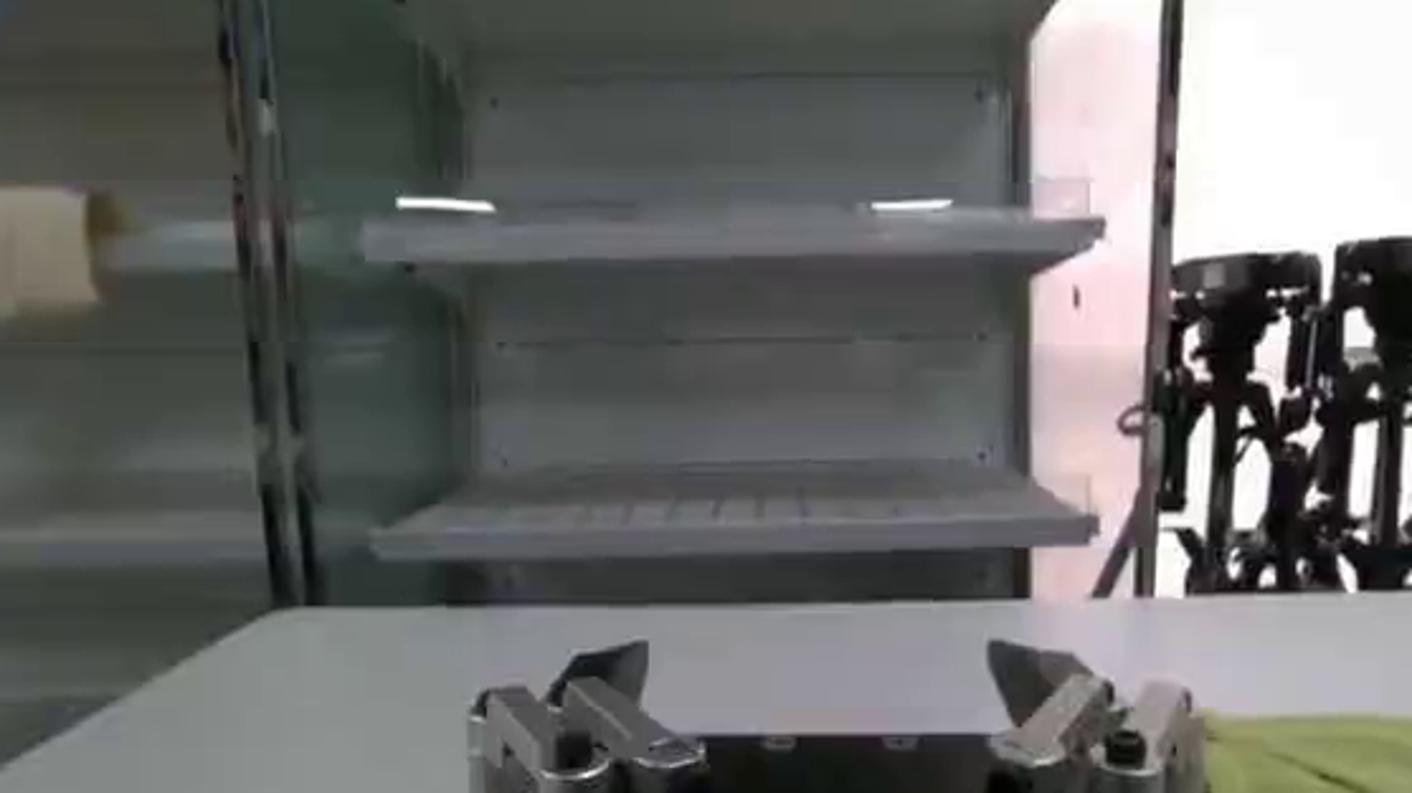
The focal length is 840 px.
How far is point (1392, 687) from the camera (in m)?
0.415
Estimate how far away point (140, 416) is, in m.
1.380
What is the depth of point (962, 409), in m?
1.388
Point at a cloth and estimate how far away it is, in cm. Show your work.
Pixel: (29, 229)
Opposite edges: (39, 188), (39, 315)
Size in the image = 315 - 188 = 127 px
Real size ≈ 14.8 cm
Depth = focal length * real size / size in the image = 840 * 14.8 / 127 = 97.9 cm
